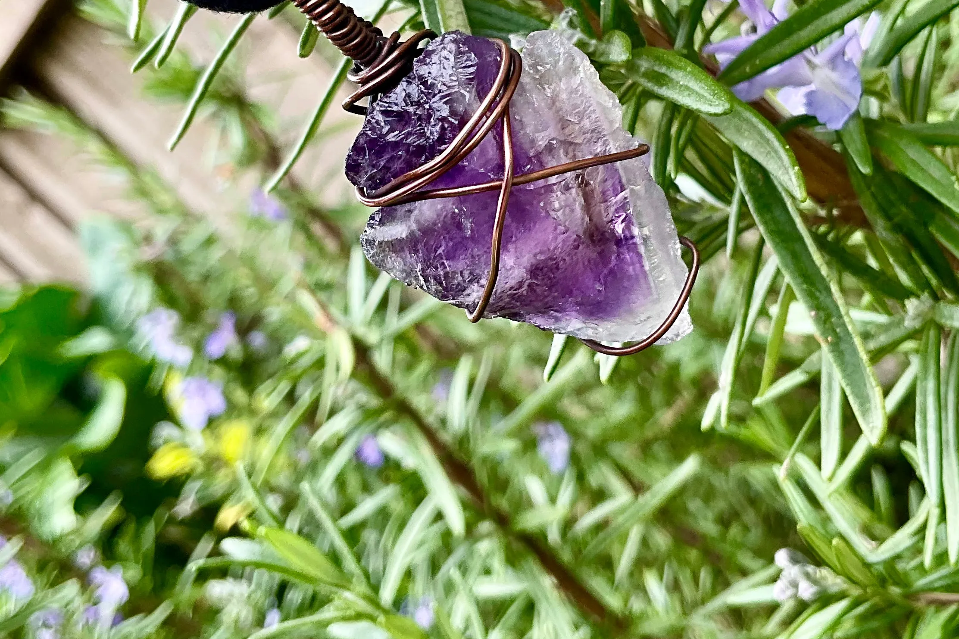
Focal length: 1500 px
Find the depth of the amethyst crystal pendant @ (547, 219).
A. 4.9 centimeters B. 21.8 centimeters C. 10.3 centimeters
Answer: C.
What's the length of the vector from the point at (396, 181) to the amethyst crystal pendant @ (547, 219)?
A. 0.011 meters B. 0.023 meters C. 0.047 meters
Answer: A.
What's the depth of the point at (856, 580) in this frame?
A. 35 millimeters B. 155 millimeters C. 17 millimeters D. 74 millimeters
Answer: B.
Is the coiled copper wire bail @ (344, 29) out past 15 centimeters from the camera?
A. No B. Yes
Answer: A.
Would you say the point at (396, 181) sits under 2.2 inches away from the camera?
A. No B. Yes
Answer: A.
